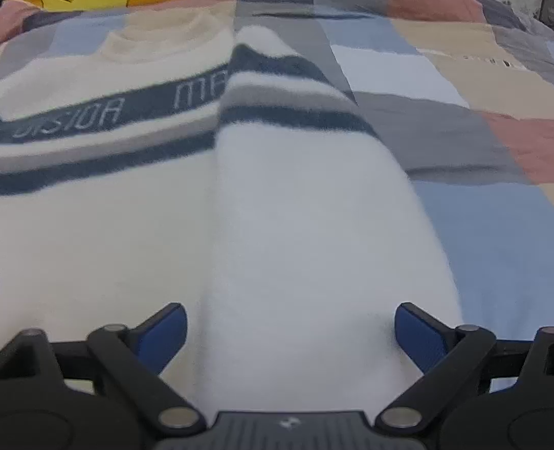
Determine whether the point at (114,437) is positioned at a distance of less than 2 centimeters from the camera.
no
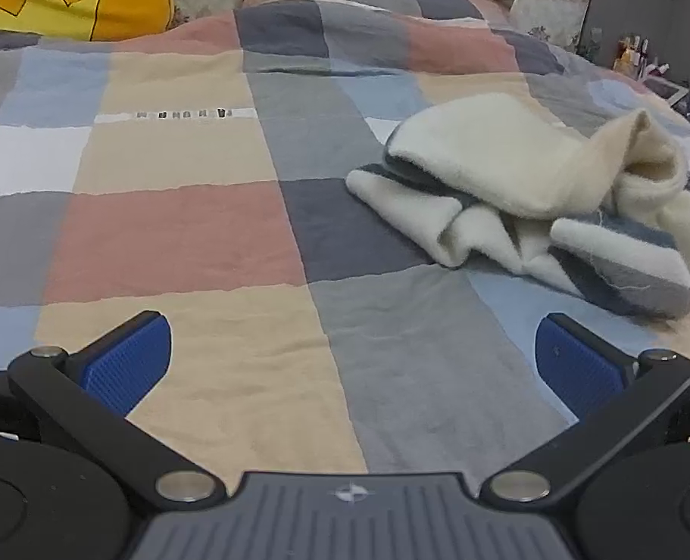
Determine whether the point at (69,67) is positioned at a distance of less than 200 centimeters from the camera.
yes
